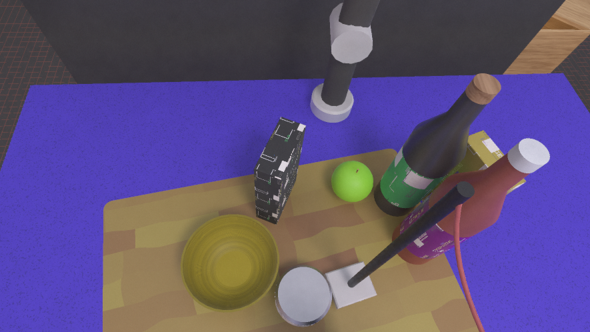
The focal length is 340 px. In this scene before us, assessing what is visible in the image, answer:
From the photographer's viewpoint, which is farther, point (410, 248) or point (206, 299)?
point (410, 248)

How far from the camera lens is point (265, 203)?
51.7cm

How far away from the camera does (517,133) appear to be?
2.387 feet

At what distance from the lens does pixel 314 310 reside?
19.16 inches

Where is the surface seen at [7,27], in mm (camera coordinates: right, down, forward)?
(-1710, -826, 2009)

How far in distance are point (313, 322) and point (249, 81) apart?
49.8 centimetres

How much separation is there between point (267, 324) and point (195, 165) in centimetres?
30.3

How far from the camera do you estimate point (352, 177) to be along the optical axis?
56.4 centimetres

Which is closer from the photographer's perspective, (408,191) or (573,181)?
(408,191)

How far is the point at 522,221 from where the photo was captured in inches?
24.59

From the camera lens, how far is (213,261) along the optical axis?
0.537 m

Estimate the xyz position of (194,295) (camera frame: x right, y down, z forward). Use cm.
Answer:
(-13.9, 17.8, 46.5)

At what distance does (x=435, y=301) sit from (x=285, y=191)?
0.301m

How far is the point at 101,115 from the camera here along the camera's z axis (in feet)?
2.178

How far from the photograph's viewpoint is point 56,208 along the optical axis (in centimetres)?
56.6

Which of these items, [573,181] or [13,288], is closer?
[13,288]

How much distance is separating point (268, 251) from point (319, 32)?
565 millimetres
